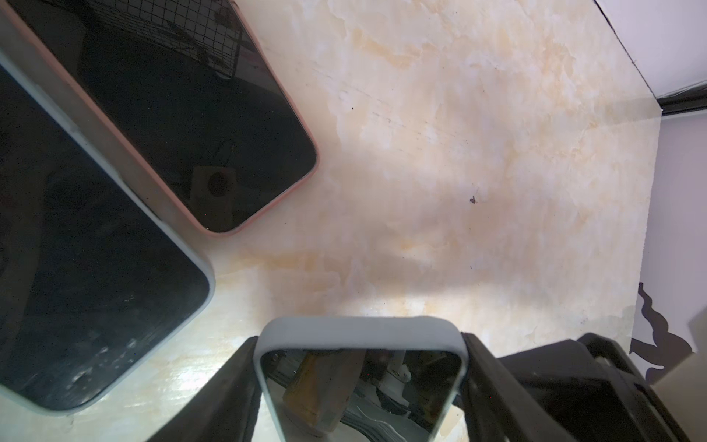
Q1. Which is nearer to the camera, would you say: pixel (261, 302) or pixel (92, 362)? Reply in plain English.
A1. Should be pixel (92, 362).

Q2. Pixel (288, 232) is how far from the camera? Reply in plain English.
A2. The camera is 14.8 cm from pixel (288, 232).

Q3. What's the depth of pixel (160, 178) in this frame? Reply in plain English.
A3. Close to 11.0 cm.

Q4. distance camera pixel (70, 80)
Reply in plain English.
A4. It's roughly 9.4 cm from the lens.

Q5. Estimate depth: pixel (116, 352). Reply in plain English.
A5. It's about 10.5 cm away.

Q6. What's the distance from my viewpoint to pixel (170, 85)? Reply in plain English.
A6. It's 10.9 cm away.

